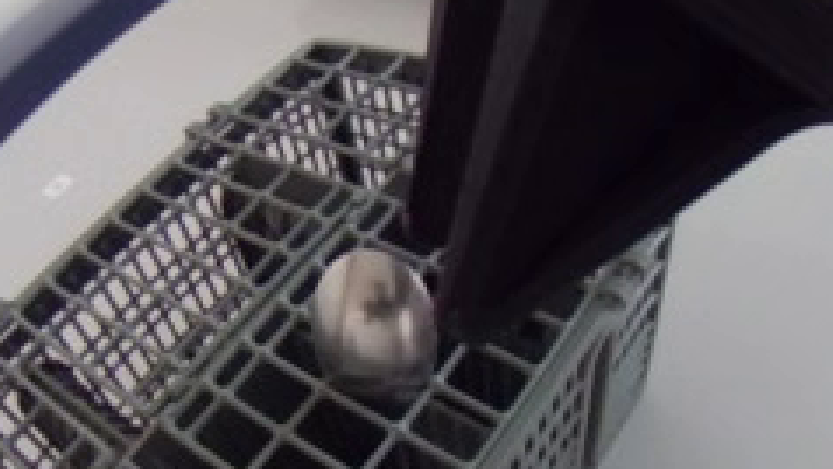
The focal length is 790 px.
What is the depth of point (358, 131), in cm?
25.4
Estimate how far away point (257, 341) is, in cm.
19.3
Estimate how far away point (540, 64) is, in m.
0.10
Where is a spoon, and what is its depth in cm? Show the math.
Location: (376, 309)
Edges: (371, 250), (371, 393)
Apparent size = 393 - 250 = 143 px
Physical size: about 3.2 cm
Depth = focal length * physical size / apparent size = 790 * 3.2 / 143 = 17.7 cm
